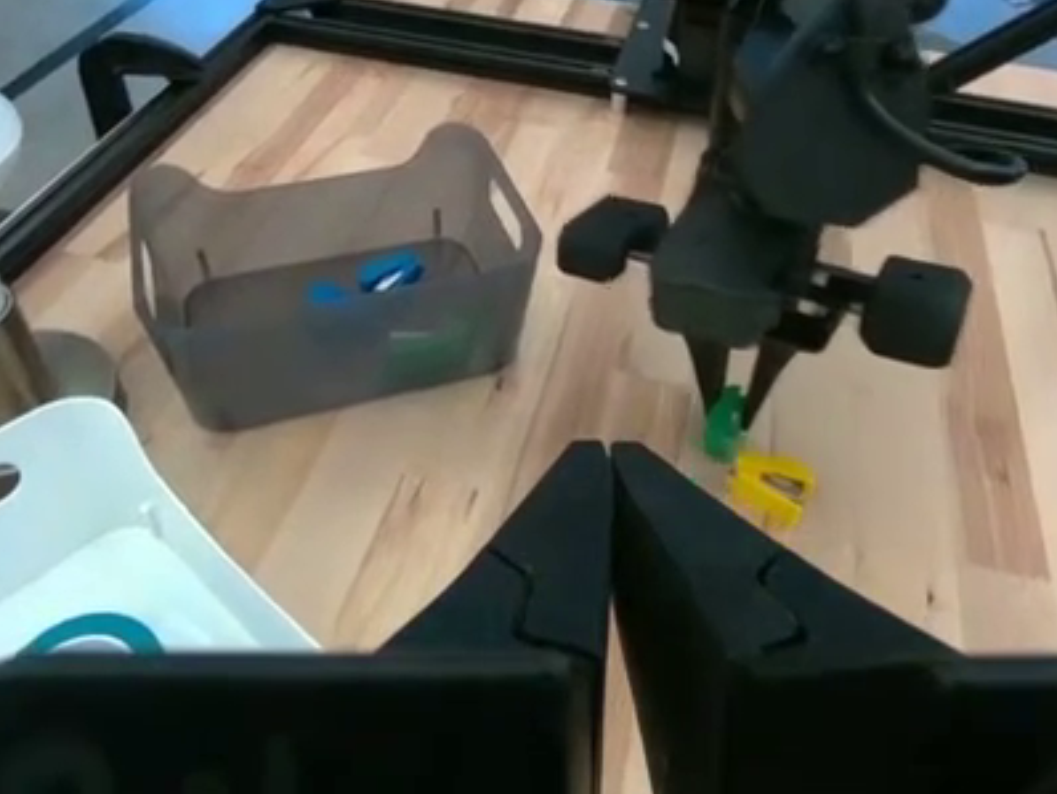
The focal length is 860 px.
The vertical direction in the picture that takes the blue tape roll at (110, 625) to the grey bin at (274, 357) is up.
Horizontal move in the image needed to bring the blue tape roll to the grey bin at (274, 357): right.
